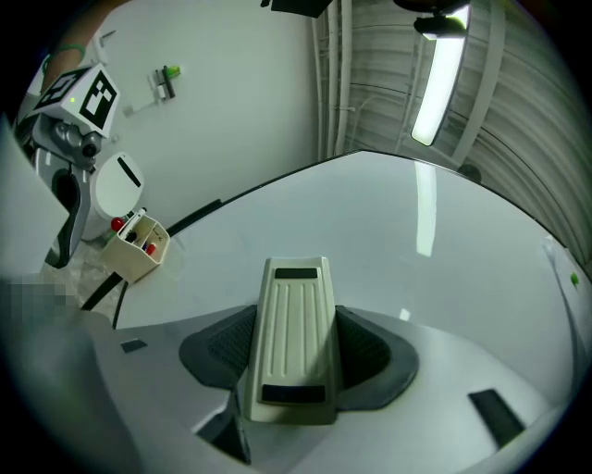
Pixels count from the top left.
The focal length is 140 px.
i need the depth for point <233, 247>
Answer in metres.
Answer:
0.206 m.
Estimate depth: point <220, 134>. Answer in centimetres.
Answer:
121.2 cm.
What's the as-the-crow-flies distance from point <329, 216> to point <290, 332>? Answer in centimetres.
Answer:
17.3 cm.
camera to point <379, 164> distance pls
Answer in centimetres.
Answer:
35.0 cm.
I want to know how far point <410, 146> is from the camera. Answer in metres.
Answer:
1.059 m.
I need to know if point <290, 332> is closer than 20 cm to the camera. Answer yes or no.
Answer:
Yes.
